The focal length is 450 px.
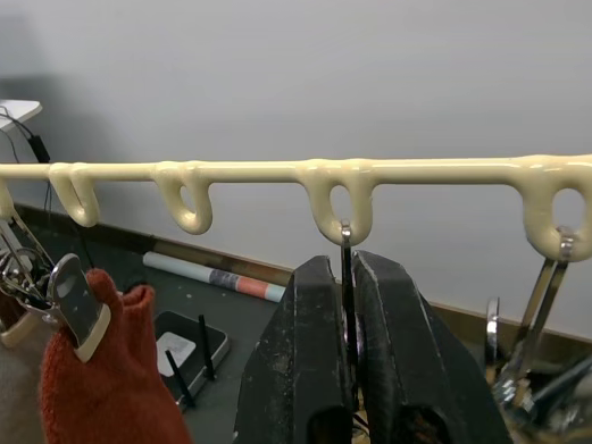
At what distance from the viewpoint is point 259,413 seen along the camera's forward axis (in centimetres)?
6.1

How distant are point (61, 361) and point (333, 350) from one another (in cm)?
10.0

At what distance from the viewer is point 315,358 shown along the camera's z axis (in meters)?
0.066

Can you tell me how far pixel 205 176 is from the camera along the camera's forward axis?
0.408ft

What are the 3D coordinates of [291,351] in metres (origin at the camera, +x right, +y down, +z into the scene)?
(-0.001, 0.020, 0.069)

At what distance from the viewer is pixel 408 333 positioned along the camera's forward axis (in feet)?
0.229

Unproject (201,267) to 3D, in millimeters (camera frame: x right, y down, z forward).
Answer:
(-268, 130, 1264)

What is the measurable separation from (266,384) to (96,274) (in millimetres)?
106

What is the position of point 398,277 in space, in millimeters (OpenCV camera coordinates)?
(19, 11, 84)

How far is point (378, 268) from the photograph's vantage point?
0.087 meters

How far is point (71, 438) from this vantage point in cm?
13.0

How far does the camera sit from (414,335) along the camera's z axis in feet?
0.228

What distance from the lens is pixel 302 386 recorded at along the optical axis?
0.062 metres

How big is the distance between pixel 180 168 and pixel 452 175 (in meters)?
0.073

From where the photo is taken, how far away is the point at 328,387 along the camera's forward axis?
61 mm

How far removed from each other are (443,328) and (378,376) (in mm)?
14
